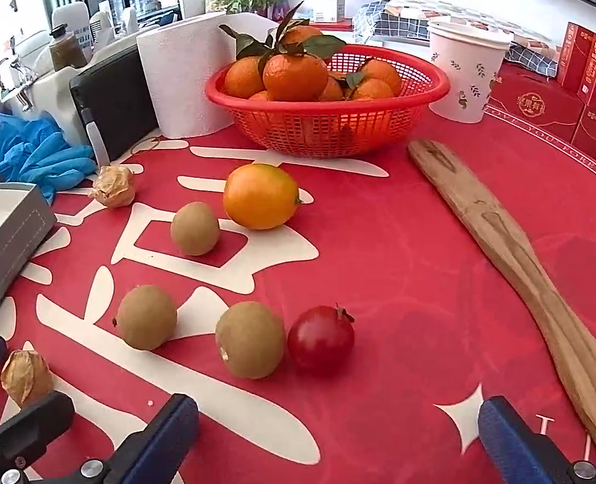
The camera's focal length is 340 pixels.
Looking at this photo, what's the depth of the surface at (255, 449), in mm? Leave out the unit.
99
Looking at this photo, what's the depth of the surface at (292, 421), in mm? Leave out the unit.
105
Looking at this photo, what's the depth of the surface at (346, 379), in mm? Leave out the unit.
114
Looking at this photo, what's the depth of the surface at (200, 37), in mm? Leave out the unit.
215
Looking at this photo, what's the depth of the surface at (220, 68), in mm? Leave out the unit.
238
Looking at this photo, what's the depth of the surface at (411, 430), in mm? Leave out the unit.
97
